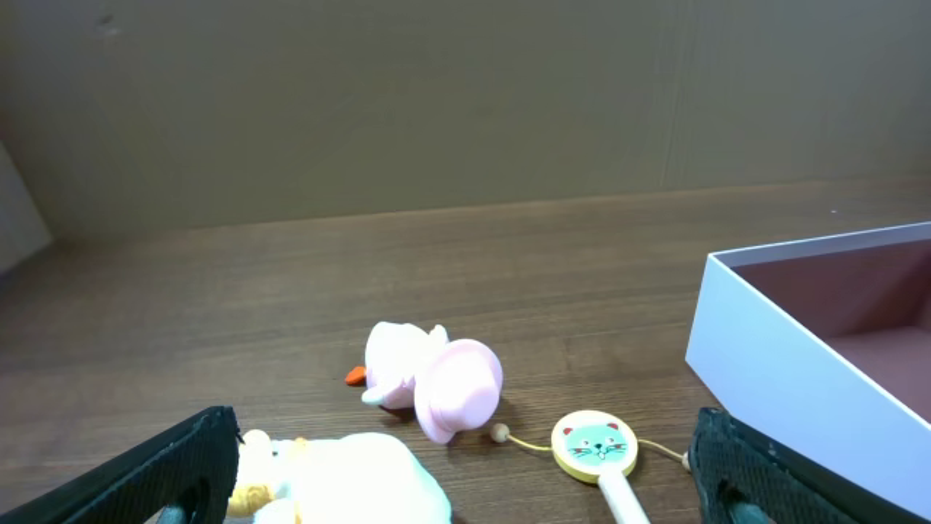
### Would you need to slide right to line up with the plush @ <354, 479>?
no

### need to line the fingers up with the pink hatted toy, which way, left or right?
left

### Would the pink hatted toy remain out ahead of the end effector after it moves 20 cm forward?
no

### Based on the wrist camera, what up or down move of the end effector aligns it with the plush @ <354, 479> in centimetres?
down by 10.7 cm

